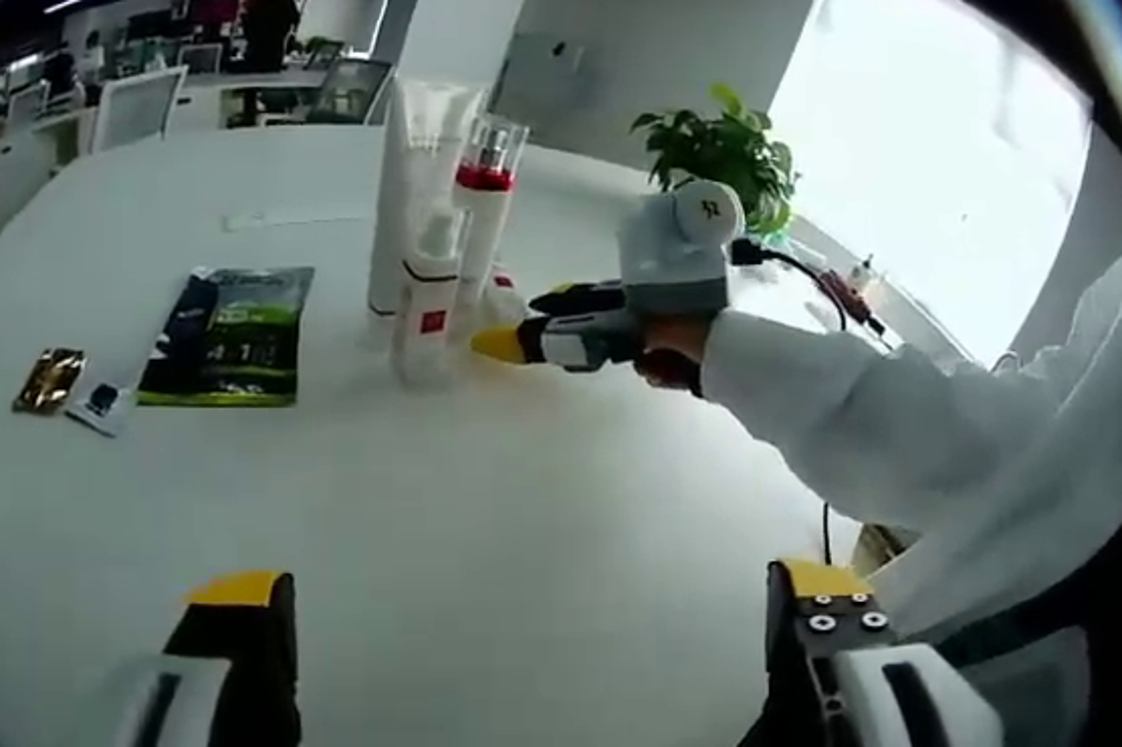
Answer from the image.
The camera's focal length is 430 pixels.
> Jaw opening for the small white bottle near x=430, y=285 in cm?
About 3.0 cm.
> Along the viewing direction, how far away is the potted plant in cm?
It's roughly 73.5 cm from the lens.
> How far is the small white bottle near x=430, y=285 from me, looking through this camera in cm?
Around 22.7 cm.
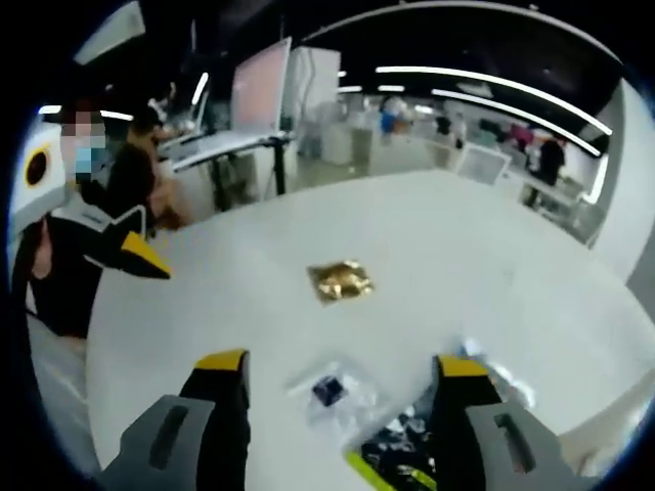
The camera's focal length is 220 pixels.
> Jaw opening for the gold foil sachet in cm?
About 6.3 cm.
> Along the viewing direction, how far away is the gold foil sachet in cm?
It's roughly 25.2 cm from the lens.
